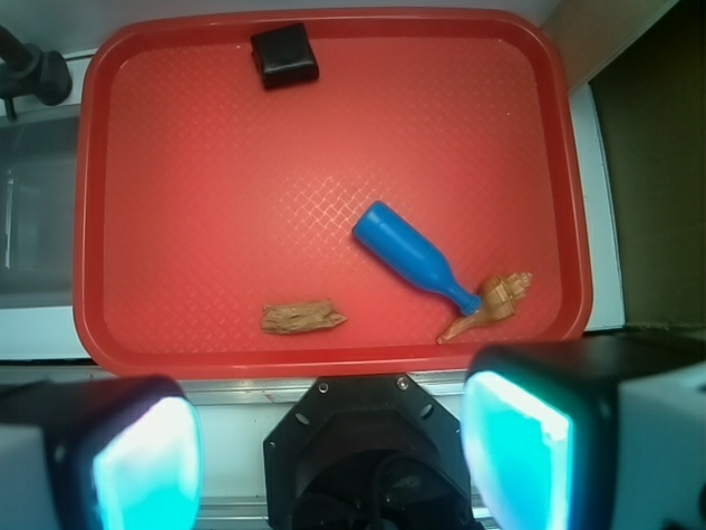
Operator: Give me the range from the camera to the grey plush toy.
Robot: I don't see any grey plush toy in this image.
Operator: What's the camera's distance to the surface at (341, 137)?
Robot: 31.3 cm
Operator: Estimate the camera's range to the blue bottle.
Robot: 28.1 cm
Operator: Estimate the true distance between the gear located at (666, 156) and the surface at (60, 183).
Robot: I can't spot any gear.
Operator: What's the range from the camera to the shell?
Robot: 29.0 cm
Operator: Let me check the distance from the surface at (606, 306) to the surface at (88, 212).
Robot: 44.8 cm
